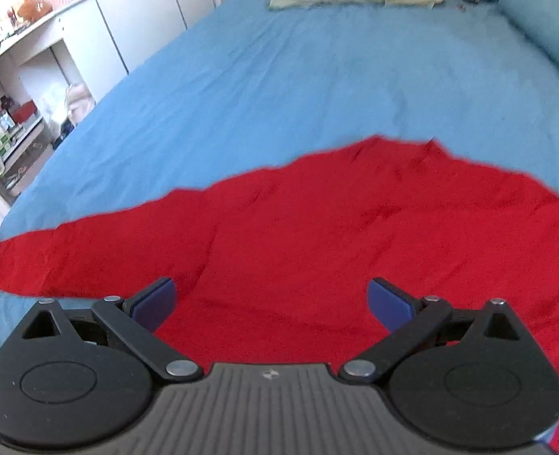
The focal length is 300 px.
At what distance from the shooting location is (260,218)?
0.323 m

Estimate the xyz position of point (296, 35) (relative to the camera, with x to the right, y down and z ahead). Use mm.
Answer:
(51, -520, 701)

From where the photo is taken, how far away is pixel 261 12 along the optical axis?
896 millimetres

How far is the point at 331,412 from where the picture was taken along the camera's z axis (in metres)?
0.047

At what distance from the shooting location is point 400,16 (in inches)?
29.75

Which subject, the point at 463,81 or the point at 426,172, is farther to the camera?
the point at 463,81

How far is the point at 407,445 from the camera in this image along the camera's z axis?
1.49 inches

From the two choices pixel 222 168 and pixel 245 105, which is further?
pixel 245 105

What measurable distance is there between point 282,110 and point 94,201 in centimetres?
32.8

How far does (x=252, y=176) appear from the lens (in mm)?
367

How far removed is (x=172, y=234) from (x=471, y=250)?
32.4cm

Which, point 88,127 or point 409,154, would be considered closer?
point 409,154

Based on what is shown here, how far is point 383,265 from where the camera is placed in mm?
270

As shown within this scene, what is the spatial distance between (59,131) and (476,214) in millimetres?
1109

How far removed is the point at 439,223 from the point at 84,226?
17.52 inches

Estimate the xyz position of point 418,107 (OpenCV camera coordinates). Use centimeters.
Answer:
(22.8, -19.2, 42.5)

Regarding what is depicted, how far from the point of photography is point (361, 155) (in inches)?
14.37

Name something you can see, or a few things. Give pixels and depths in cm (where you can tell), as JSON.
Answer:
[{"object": "teal bolster", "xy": [549, 24]}, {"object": "red garment", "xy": [367, 243], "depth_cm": 28.5}]
